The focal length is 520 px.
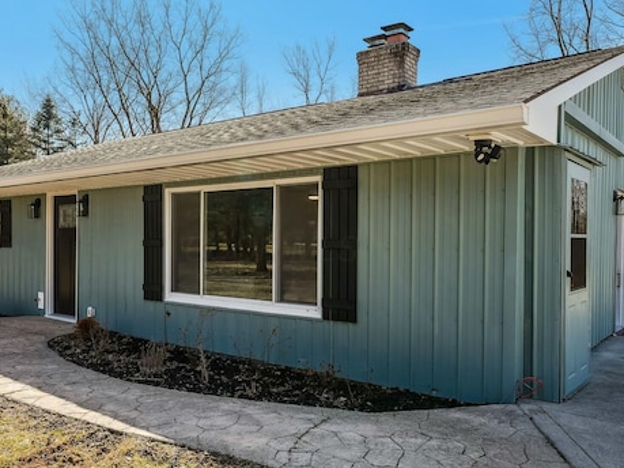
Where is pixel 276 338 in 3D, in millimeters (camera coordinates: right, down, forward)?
(-378, 1101, 5442)

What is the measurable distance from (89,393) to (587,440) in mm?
3743

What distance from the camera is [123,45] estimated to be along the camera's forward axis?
21.7m

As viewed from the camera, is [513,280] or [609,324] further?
[609,324]

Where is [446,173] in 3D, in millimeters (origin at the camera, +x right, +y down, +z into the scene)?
(1115, -503, 4445)

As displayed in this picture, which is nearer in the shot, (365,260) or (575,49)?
(365,260)

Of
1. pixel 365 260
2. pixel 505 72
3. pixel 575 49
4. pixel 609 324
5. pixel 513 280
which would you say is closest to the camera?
pixel 513 280

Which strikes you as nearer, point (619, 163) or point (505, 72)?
point (505, 72)

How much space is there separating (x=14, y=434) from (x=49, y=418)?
328 mm

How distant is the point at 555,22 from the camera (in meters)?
20.4

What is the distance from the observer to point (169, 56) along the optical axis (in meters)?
21.9

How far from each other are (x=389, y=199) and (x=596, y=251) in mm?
2956

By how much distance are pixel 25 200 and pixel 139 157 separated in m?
4.30

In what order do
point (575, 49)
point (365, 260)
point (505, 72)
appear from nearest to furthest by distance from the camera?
1. point (365, 260)
2. point (505, 72)
3. point (575, 49)

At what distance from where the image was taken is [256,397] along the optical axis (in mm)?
4344

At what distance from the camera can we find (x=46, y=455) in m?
3.01

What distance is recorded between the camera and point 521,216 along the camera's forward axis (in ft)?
13.7

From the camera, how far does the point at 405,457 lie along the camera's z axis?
307 centimetres

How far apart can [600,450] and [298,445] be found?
6.08 feet

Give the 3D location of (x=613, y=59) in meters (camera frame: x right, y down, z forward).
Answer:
(2.91, -1.69, 5.32)

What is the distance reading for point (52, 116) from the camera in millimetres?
30867

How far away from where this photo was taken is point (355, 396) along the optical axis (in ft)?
14.6

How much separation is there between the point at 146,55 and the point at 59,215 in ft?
52.0
